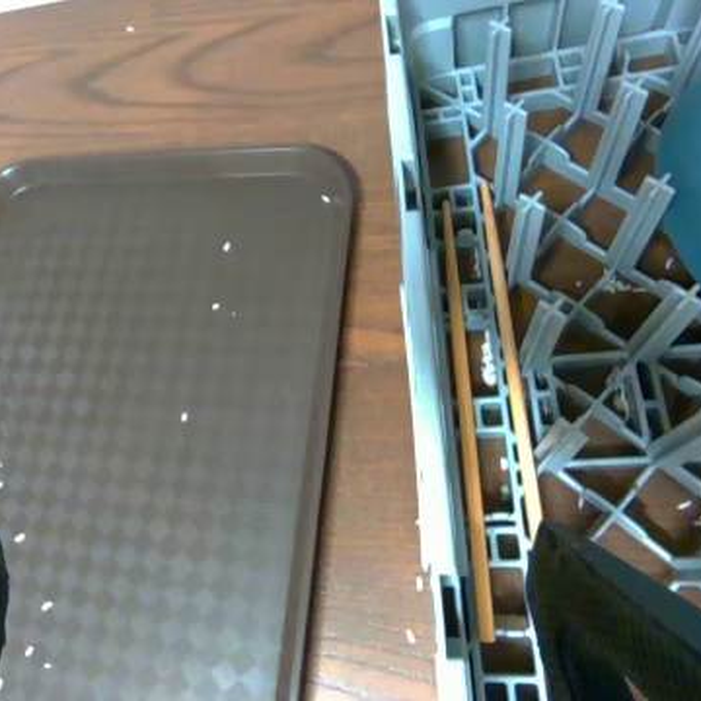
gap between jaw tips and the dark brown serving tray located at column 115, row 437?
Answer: 12.7 in.
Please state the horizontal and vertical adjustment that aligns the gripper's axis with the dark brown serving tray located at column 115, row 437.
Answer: Left 3.9 in and down 5.8 in.
